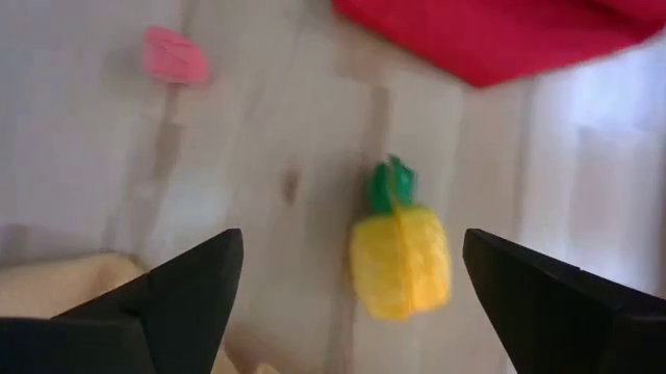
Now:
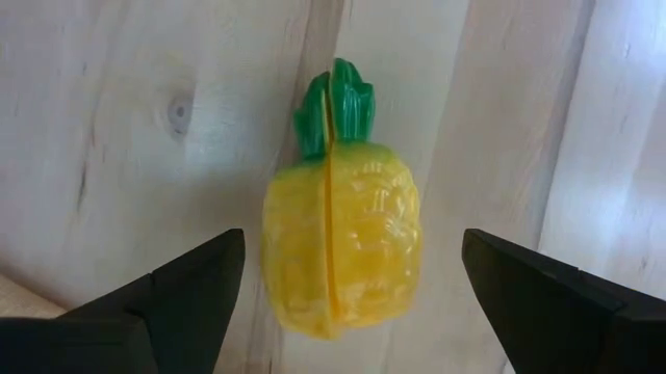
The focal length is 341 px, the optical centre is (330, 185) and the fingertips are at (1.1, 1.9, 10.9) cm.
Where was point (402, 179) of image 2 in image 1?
[436, 223]
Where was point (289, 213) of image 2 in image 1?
[373, 242]
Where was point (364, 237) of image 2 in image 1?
[424, 256]
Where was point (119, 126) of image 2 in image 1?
[253, 191]
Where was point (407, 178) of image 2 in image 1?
[438, 222]
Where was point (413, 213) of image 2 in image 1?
[445, 243]
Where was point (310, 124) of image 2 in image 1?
[381, 192]
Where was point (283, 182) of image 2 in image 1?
[368, 224]
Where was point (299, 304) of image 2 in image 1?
[384, 295]
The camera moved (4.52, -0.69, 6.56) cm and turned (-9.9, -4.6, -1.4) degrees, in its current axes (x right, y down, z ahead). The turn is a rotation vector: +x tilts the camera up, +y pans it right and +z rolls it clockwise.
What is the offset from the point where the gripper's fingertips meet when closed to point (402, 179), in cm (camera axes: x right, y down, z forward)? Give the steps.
In image 1: (436, 223)
Lens distortion: small
With the camera's turn undone = (436, 223) rotated by (9.9, 4.6, 1.4) degrees = (466, 167)
Parallax in x = 466 - 402 = 64 px
Pixels from centre = 466 - 330 = 136 px
Depth = (focal length * move right - pixels from centre * move ahead) / parallax = (341 * 4.52 - 136 * 6.56) / 64 = (1541.32 - 892.16) / 64 = 649.16 / 64 = 10.1 cm
Right of the camera = (x - centre x) * depth / focal length = (402 - 330) * 10.1 / 341 = 2.1 cm
Down from the camera = (y - centre y) * depth / focal length = (179 - 185) * 10.1 / 341 = -0.2 cm
From the fingertips = (right, down, depth) - fingertips = (2.1, -0.2, 10.1) - (1.1, 1.9, 10.9) = (1.0, -2.1, -0.8) cm
Is that point where the fingertips would close? no
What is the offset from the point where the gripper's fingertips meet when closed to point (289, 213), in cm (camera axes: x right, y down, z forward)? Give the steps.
In image 1: (373, 242)
Lens distortion: small
With the camera's turn undone = (373, 242) rotated by (9.9, 4.6, 1.4) degrees = (400, 184)
Parallax in x = 400 - 289 = 111 px
Pixels from centre = 400 - 330 = 70 px
Depth = (focal length * move right - pixels from centre * move ahead) / parallax = (341 * 4.52 - 70 * 6.56) / 111 = (1541.32 - 459.2) / 111 = 1082.12 / 111 = 9.7 cm
Right of the camera = (x - centre x) * depth / focal length = (289 - 330) * 9.7 / 341 = -1.2 cm
Down from the camera = (y - centre y) * depth / focal length = (213 - 185) * 9.7 / 341 = 0.8 cm
From the fingertips = (right, down, depth) - fingertips = (-1.2, 0.8, 9.7) - (1.1, 1.9, 10.9) = (-2.3, -1.1, -1.2) cm
Is that point where the fingertips would close? maybe
